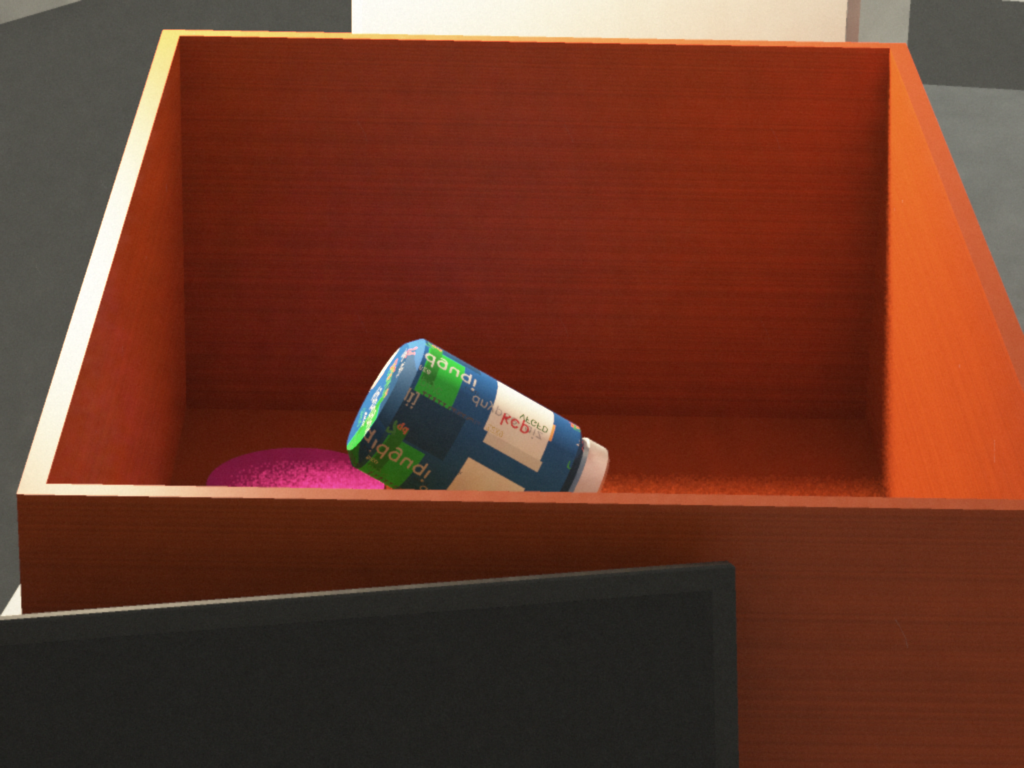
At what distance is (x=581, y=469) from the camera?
1644 millimetres

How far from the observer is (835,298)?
71.99 inches

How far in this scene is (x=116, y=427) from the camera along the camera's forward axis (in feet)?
4.855

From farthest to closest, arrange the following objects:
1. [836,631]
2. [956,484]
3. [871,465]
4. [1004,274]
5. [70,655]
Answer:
[1004,274]
[871,465]
[956,484]
[836,631]
[70,655]

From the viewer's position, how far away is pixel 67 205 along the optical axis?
4.944 m

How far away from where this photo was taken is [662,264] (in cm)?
182.0

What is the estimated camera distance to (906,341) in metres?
1.688

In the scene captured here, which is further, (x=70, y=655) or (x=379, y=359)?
(x=379, y=359)

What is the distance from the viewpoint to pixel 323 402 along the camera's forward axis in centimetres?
185.0

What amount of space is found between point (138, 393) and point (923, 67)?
13.894ft

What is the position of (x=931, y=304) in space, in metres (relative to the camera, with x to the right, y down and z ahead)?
(0.203, -0.038, 1.600)

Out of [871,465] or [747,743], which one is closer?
[747,743]

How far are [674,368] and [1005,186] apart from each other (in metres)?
0.482

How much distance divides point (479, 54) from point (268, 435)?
240 mm

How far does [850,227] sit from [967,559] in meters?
0.596

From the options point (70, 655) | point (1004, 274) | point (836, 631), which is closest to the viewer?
point (70, 655)

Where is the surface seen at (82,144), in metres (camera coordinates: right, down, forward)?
(-0.677, -0.377, 5.207)

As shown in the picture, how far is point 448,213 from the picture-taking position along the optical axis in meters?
1.808

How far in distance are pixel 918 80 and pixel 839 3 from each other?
0.179 meters

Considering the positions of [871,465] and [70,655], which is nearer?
[70,655]

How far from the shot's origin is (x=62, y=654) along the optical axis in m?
1.154

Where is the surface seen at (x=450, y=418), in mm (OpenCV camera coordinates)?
(-30, 17, 1621)

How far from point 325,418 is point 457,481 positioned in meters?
0.230
